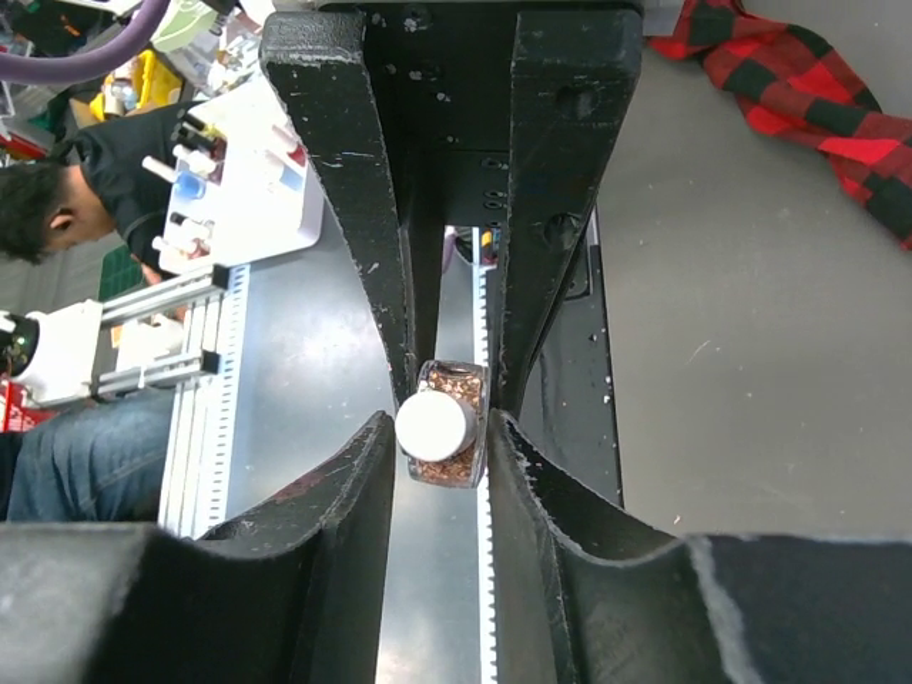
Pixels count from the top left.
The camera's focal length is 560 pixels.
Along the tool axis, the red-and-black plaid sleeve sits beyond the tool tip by 33cm.
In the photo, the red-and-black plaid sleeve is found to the right of the gripper.
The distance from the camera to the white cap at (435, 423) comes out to 12cm.
